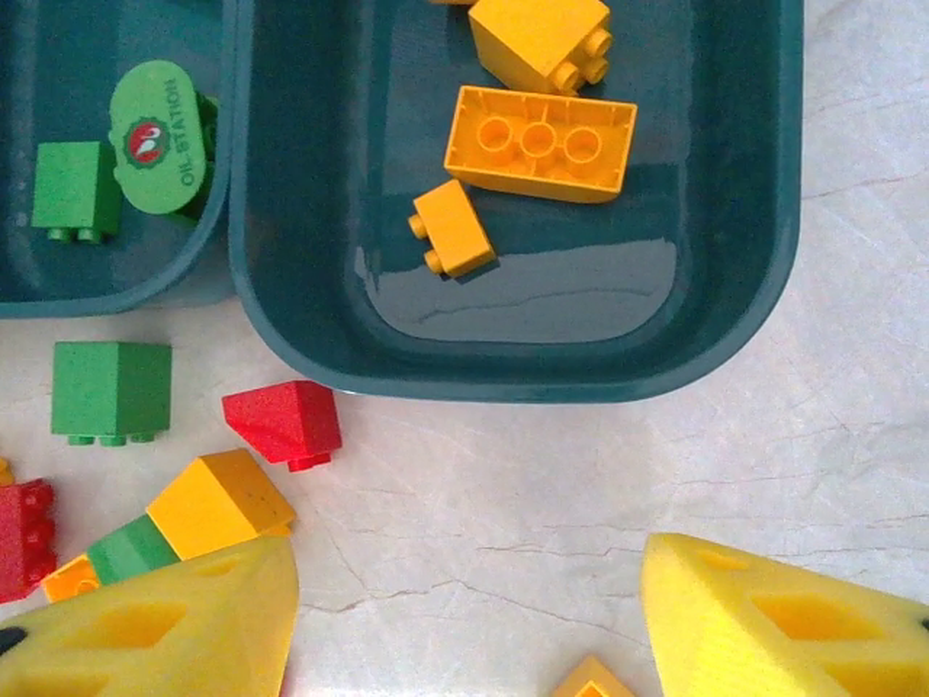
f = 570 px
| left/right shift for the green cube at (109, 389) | left: 14.2 centimetres |
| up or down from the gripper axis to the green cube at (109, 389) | down |
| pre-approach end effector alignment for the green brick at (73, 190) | left: 17.2 centimetres; up: 2.6 centimetres |
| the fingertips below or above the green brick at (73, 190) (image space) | below |
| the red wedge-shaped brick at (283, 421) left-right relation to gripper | left |
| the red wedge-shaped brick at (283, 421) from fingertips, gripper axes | left: 6.6 centimetres; down: 4.4 centimetres; forward: 10.9 centimetres |
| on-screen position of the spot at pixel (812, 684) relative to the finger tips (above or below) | below |
